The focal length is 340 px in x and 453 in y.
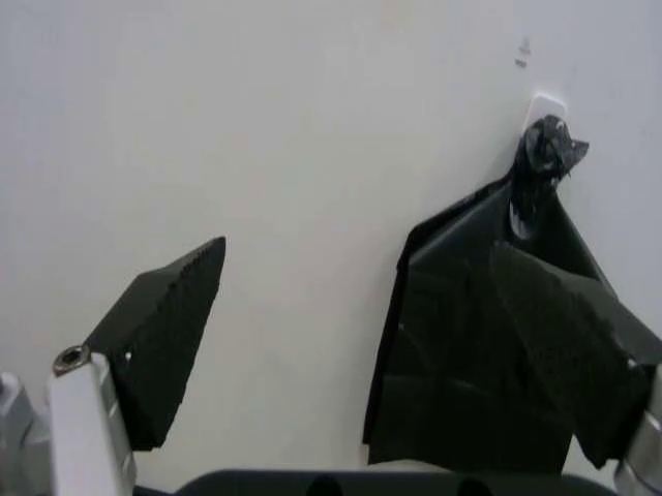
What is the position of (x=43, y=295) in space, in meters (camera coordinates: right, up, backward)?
(-0.413, -0.049, -0.486)

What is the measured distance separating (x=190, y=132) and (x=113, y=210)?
0.139 m

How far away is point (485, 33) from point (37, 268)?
0.666 m

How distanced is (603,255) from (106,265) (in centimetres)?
72.6

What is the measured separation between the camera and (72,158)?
1.490 ft

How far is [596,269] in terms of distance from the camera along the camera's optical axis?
1.529 ft

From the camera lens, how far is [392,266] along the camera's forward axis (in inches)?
19.39

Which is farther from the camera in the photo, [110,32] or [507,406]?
[507,406]

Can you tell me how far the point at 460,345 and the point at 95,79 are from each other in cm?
56.8

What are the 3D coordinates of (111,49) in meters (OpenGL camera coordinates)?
(-0.280, 0.195, -0.432)

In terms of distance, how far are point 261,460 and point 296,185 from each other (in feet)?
1.109

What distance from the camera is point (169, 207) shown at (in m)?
0.469

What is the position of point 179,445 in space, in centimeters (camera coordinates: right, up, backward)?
(-23.7, -23.4, -53.4)

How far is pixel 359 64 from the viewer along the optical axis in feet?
1.455

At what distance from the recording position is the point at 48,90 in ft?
1.438

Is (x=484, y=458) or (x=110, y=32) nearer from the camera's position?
(x=110, y=32)

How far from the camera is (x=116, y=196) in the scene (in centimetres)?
46.4

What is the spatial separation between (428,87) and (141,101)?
1.258 ft

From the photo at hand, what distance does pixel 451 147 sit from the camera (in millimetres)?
464

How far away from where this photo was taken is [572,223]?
1.519ft
